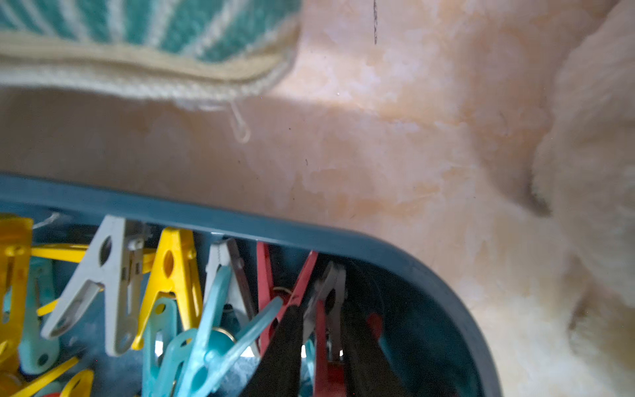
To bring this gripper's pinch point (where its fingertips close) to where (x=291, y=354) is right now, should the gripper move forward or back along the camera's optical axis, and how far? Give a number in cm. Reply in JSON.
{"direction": "back", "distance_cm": 2.7}

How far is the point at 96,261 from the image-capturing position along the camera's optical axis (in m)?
0.093

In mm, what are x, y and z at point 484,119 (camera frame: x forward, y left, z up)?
(129, -96, 41)

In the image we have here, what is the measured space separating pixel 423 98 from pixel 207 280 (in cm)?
14.6

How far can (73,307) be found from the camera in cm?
9.6

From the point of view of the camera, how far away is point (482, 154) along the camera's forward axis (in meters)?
0.128

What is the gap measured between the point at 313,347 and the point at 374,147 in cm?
10.0

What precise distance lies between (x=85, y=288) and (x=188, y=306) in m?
0.041

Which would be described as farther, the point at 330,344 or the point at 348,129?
the point at 348,129

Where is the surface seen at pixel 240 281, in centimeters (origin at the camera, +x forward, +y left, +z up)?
(10.8, 3.8, -3.9)

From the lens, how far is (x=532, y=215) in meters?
0.129

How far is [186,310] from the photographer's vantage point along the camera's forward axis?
0.104 meters

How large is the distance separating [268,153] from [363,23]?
8.7cm

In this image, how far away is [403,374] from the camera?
0.329ft

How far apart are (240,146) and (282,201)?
0.120 feet

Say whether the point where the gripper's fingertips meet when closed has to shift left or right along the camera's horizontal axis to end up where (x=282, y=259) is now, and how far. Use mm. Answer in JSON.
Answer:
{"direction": "left", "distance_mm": 20}

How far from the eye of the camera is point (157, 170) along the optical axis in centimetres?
12.0

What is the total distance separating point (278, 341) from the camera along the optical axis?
70 millimetres

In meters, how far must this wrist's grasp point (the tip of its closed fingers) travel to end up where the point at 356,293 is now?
0.029

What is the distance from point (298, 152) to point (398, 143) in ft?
0.185

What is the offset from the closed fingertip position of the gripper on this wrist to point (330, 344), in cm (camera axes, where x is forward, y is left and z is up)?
(0.6, -0.4, -1.3)

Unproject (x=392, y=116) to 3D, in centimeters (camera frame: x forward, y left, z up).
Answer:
(12.6, -4.1, 4.1)

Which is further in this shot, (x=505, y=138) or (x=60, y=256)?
(x=505, y=138)

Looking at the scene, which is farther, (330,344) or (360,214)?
(360,214)

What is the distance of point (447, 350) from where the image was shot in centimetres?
7.0
